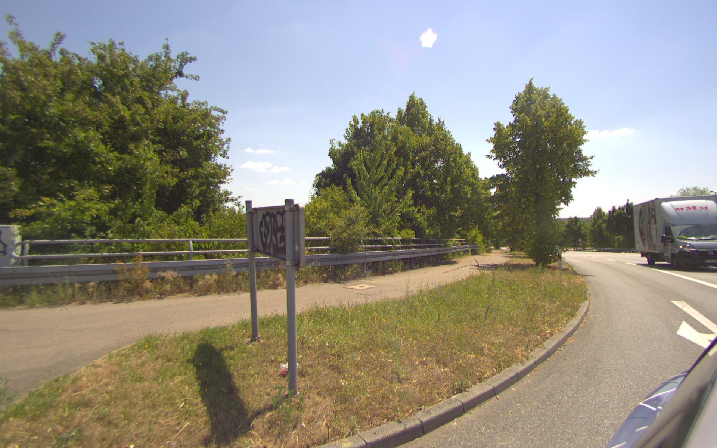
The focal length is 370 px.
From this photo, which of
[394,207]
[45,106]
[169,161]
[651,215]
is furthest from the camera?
[651,215]

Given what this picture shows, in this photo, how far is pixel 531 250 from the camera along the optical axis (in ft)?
56.8

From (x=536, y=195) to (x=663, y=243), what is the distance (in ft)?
23.0

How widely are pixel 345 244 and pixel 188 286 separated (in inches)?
169

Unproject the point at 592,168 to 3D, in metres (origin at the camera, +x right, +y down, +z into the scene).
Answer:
(10.47, -2.18, 16.25)

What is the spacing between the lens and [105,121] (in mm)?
9393

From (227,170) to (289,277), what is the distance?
13.6 ft

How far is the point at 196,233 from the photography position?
9.68m

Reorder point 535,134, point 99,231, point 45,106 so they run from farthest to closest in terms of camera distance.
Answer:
point 535,134 → point 45,106 → point 99,231

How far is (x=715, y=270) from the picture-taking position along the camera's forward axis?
14973 millimetres

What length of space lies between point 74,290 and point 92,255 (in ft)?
2.13

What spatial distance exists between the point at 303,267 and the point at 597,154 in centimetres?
1441

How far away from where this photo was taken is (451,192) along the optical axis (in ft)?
59.2

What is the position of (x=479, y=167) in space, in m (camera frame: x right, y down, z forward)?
(10.22, -4.13, 30.17)

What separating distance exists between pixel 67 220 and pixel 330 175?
426 inches

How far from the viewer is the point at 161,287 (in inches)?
280

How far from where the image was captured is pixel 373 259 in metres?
11.6

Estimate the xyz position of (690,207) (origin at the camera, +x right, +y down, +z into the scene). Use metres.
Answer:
(15.57, -0.57, 17.14)

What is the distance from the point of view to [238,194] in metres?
11.4

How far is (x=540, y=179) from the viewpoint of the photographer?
16.1m

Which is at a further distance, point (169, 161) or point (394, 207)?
point (394, 207)

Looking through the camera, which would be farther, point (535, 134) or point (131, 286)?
point (535, 134)

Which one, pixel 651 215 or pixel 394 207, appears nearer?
pixel 394 207
